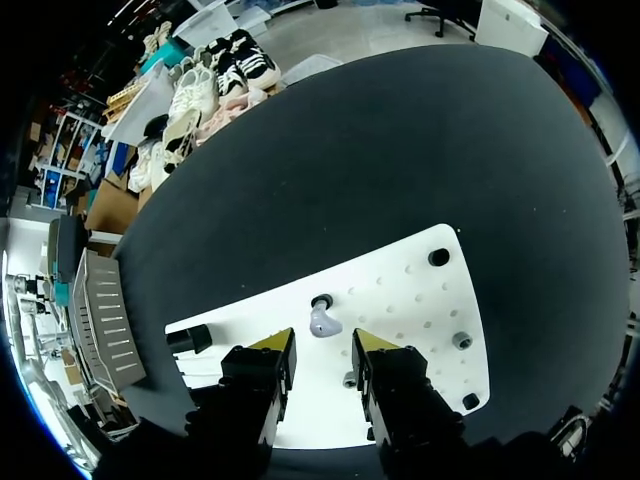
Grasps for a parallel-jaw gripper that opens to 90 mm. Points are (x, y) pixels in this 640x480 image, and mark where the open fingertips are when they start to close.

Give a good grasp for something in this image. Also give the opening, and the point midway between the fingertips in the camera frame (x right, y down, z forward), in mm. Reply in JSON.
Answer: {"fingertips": [[188, 315], [203, 358]], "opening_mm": 43, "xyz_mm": [-122, 81, 160]}

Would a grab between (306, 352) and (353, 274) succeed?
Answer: Yes

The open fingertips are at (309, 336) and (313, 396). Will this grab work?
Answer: No

